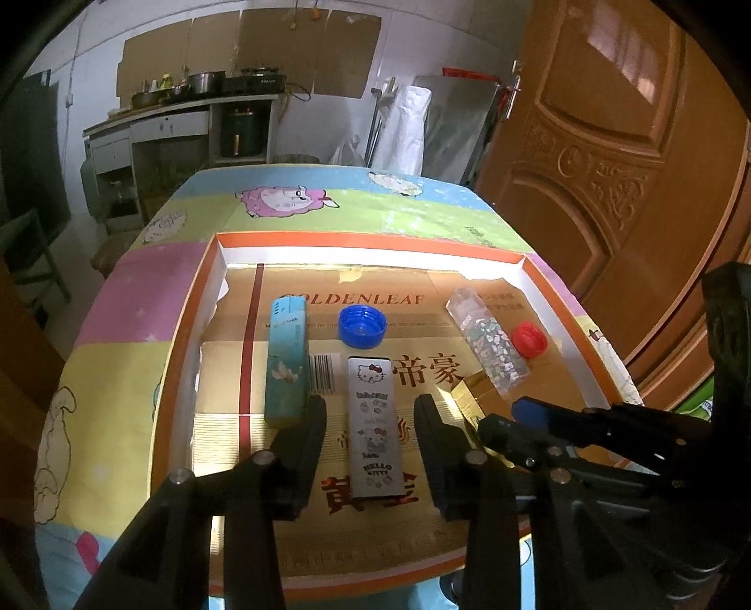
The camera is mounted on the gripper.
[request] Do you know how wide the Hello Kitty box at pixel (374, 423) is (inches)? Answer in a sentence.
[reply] To fit around the Hello Kitty box at pixel (374, 423), the fingers should spread 1 inch.
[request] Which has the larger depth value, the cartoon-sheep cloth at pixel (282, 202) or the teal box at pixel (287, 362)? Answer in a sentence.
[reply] Of the cartoon-sheep cloth at pixel (282, 202) and the teal box at pixel (287, 362), the one farther from the camera is the cartoon-sheep cloth.
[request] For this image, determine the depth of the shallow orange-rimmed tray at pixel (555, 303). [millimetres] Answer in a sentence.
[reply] Looking through the camera, the shallow orange-rimmed tray at pixel (555, 303) is about 231 millimetres away.
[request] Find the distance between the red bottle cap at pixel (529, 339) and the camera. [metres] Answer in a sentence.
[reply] In this image, the depth of the red bottle cap at pixel (529, 339) is roughly 0.20 metres.
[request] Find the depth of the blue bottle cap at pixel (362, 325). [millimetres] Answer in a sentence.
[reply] Seen from the camera, the blue bottle cap at pixel (362, 325) lies at a depth of 178 millimetres.
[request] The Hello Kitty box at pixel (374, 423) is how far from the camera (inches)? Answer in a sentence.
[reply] Along the camera's viewing axis, the Hello Kitty box at pixel (374, 423) is 5 inches out.
